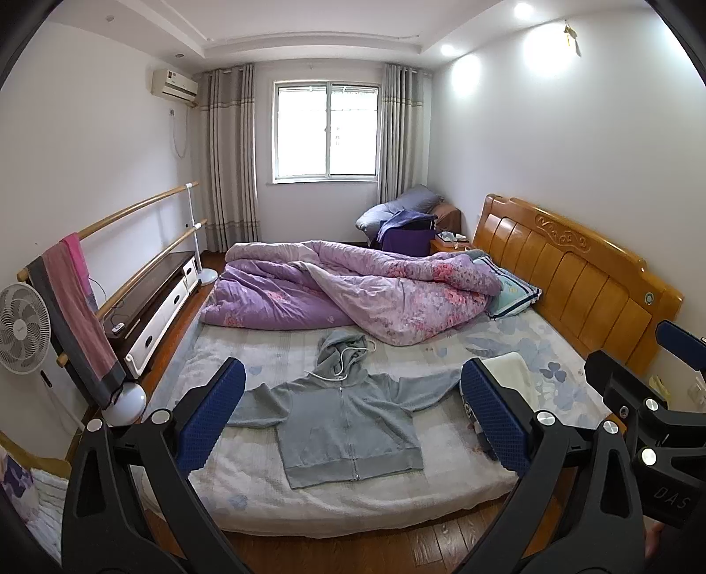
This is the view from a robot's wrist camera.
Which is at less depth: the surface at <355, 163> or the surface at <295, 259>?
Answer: The surface at <295, 259> is closest.
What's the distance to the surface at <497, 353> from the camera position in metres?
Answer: It's 1.09 m away.
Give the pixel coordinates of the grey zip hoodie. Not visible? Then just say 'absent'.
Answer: <349, 424>
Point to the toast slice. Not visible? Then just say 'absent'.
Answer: absent
